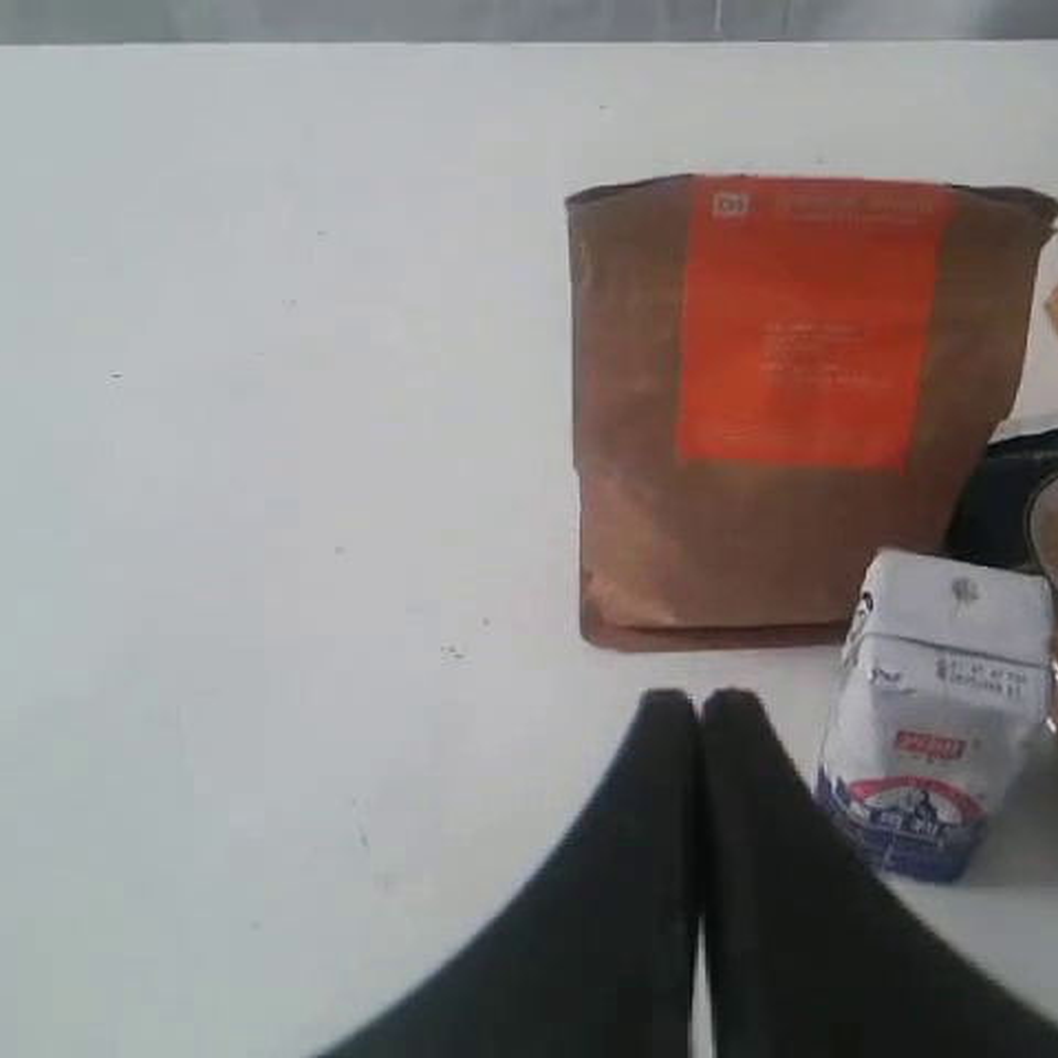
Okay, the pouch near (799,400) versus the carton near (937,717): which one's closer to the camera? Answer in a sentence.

It's the carton.

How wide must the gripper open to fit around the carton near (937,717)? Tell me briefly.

Just about 4.8 cm.

